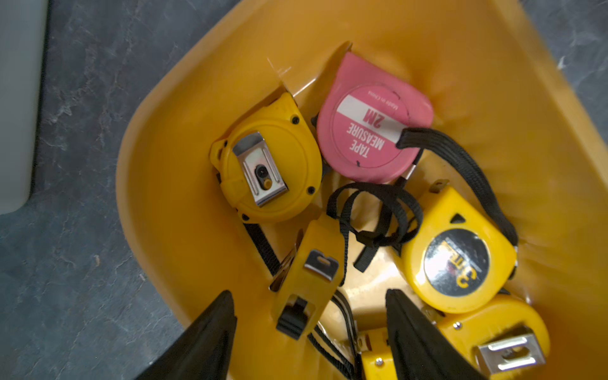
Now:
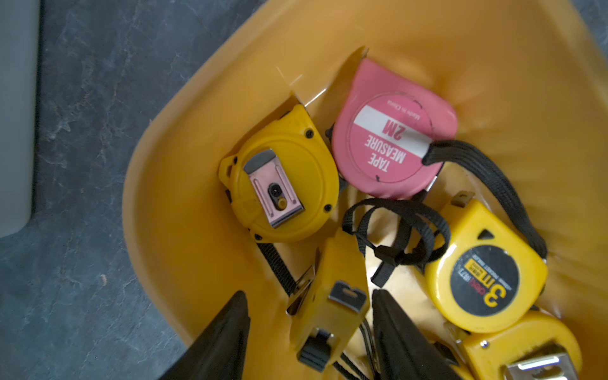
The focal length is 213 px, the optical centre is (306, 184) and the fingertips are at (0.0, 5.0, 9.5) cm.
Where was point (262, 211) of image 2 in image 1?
[249, 191]
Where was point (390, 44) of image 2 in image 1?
[372, 39]
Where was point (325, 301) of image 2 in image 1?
[300, 269]
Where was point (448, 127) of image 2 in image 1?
[424, 117]
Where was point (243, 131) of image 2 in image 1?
[234, 117]
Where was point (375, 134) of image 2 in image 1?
[356, 122]
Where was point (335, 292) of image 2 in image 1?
[310, 260]
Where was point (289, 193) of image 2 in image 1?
[274, 174]
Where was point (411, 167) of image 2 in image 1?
[389, 154]
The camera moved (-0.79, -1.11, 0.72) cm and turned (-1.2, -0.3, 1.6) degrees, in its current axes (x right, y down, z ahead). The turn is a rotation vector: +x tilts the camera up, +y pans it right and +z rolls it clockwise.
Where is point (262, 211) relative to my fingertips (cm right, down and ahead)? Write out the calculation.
In image 1: (249, 191)
Lens distortion: small
Corrected for the turn = (249, 191) rotated by (1.2, 0.3, -1.6) degrees = (250, 188)
Shift in y = 188 − 211 = -23 px
Pixels from centre = 188 − 184 = 4 px
Depth = (focal length × move down − pixels from centre × move ahead) ÷ shift = (213 × (-1.11) − 4 × 0.72) ÷ (-23) = (-236.43 − 2.88) ÷ (-23) = -239.31 ÷ (-23) = 10.4 cm
Right of the camera = (x − centre x) × depth ÷ focal length = (262 − 306) × 10.4 ÷ 213 = -2.1 cm
Down from the camera = (y − centre y) × depth ÷ focal length = (211 − 184) × 10.4 ÷ 213 = 1.3 cm
Offset = (right, down, depth) − fingertips = (-2.1, 1.3, 10.4) − (0.0, 5.0, 9.5) = (-2.1, -3.7, 0.9) cm
Between the fingers? no
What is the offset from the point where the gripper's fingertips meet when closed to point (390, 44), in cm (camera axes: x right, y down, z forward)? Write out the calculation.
In image 1: (372, 39)
Lens distortion: small
Corrected for the turn = (372, 39) rotated by (1.2, 0.3, -1.6) degrees = (370, 30)
Shift in x = 370 − 390 = -20 px
Pixels from centre = 370 − 306 = 64 px
Depth = (focal length × move right − pixels from centre × move ahead) ÷ shift = (213 × (-0.79) − 64 × 0.72) ÷ (-20) = (-168.27 − 46.08) ÷ (-20) = -214.35 ÷ (-20) = 10.7 cm
Right of the camera ≈ 4.2 cm
Down from the camera ≈ -6.6 cm
Offset = (right, down, depth) − fingertips = (4.2, -6.6, 10.7) − (0.0, 5.0, 9.5) = (4.2, -11.6, 1.2) cm
Between the fingers? no
